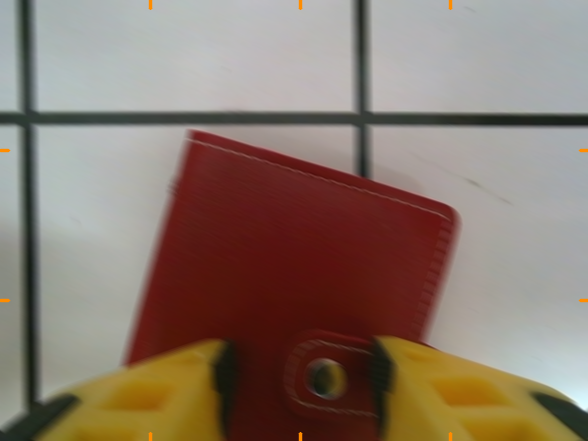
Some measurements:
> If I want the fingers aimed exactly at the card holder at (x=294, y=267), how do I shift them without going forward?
Left by 0.2 centimetres / up by 2.0 centimetres
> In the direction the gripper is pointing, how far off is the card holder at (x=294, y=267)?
1.1 centimetres
